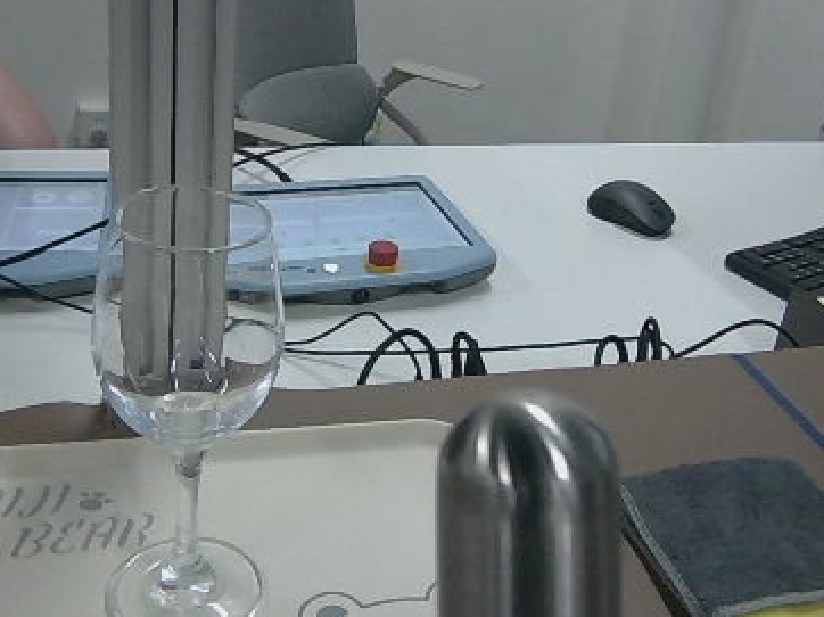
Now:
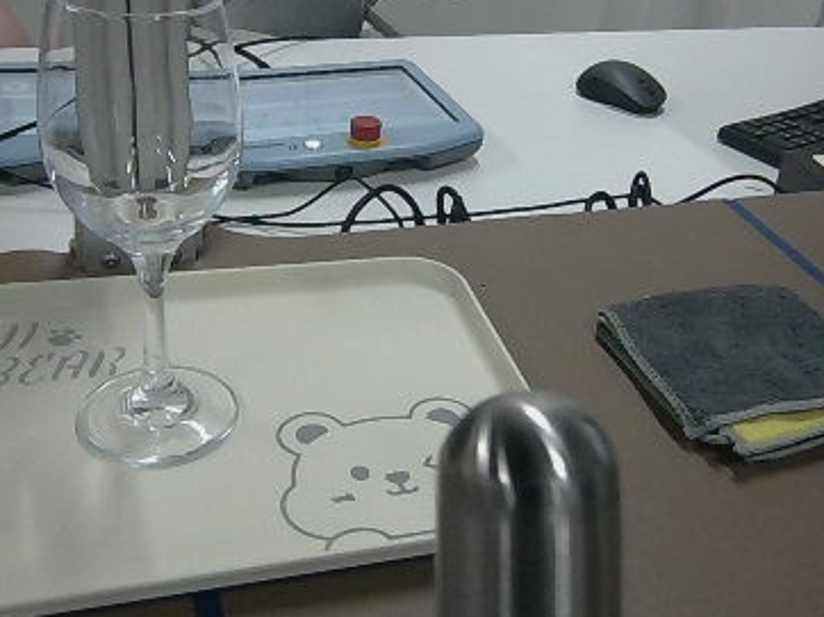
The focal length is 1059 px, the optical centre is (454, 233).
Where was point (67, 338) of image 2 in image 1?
[97, 502]
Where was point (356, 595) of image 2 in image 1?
out of view
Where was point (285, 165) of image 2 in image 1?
[304, 289]
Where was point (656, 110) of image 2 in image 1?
[665, 232]
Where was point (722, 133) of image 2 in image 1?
[730, 260]
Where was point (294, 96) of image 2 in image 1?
[313, 214]
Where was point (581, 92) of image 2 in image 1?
[592, 211]
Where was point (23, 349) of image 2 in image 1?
[56, 514]
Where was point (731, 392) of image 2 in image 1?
[738, 581]
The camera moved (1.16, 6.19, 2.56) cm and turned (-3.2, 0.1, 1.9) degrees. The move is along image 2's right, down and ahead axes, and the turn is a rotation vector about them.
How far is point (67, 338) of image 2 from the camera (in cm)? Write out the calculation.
Match in image 1: (97, 502)
Lens distortion: small
Corrected for the turn = (97, 502) rotated by (3.2, -0.1, -1.9) degrees = (108, 452)
Parallax in y = 452 - 338 = 114 px
Pixels from centre = 452 - 233 = 219 px
Depth = (focal length * move down - pixels from centre * move ahead) / parallax = (1059 * 6.19 - 219 * 2.56) / 114 = (6555.21 - 560.64) / 114 = 5994.57 / 114 = 52.6 cm
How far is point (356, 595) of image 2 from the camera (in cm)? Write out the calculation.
Match in image 1: out of view, so can't triangulate
Depth ~ 39.8 cm
